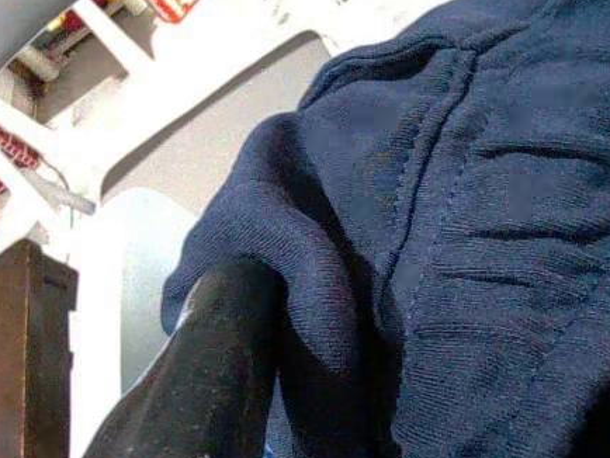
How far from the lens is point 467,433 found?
0.216ft

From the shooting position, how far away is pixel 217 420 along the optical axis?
6.2 cm

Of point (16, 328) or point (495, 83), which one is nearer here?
point (495, 83)

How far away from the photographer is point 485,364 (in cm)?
6.7

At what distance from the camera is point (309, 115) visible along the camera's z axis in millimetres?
124

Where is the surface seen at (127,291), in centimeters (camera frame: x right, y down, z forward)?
(-7.8, 2.8, 25.6)

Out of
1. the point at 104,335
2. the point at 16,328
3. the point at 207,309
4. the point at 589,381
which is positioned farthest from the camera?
the point at 16,328

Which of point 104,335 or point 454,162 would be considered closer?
point 454,162

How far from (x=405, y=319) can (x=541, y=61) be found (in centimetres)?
4.6

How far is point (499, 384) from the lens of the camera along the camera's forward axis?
0.213 feet

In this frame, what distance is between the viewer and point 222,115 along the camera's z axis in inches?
26.51

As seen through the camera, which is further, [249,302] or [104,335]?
[104,335]

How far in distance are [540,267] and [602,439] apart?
21mm

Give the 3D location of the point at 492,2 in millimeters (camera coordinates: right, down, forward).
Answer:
(38, -46, 115)

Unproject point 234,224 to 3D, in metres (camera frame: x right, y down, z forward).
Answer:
(-0.012, -0.001, 0.100)

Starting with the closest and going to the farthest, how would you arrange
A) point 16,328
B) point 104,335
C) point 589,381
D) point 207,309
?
point 589,381
point 207,309
point 104,335
point 16,328

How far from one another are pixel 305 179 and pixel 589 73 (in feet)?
0.172

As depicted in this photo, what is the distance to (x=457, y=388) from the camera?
0.225ft

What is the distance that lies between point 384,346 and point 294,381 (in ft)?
0.048

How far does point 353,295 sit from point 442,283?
0.017 metres

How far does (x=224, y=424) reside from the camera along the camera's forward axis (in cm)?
6.2

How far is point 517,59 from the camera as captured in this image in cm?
9.4
